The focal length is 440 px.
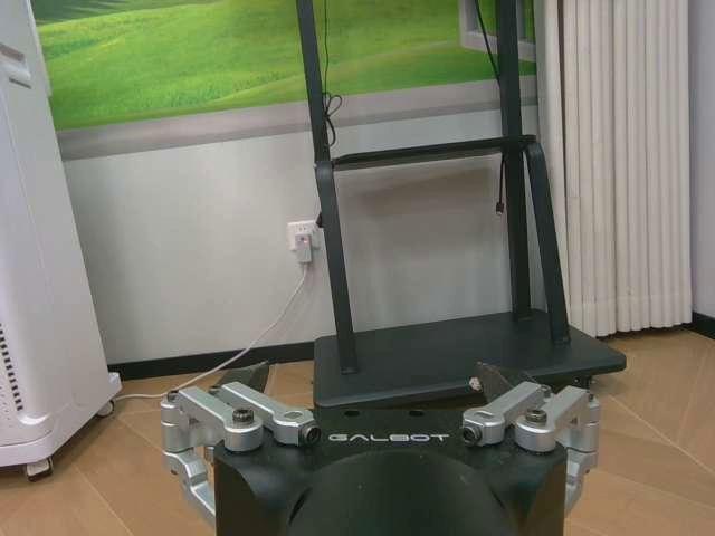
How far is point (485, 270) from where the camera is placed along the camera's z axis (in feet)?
4.463

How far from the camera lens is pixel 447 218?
1328mm

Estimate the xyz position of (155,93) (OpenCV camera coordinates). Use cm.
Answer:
(-56.1, -50.9, 124.2)

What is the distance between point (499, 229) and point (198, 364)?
3.391ft

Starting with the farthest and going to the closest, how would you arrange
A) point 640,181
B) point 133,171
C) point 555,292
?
point 133,171
point 640,181
point 555,292

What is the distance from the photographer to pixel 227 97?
1.251 metres

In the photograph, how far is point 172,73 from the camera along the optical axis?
123.4cm

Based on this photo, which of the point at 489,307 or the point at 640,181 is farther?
the point at 489,307

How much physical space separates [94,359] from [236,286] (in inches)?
16.90

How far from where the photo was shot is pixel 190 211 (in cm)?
130.5

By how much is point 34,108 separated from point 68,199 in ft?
0.672

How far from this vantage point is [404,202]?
1.315m

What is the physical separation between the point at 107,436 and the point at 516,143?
1200 mm

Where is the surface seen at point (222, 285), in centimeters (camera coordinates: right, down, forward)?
(-39.8, 4.4, 134.8)

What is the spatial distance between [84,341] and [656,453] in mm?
1218

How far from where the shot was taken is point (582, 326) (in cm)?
122.9

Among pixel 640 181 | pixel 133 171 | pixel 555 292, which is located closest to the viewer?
pixel 555 292

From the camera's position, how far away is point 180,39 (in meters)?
1.219

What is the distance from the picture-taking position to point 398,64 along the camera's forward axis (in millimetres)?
1248

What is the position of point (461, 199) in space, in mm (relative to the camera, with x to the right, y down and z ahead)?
(332, -217, 1320)

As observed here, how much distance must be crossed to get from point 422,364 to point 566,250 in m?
0.533

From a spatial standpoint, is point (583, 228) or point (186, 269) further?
point (186, 269)
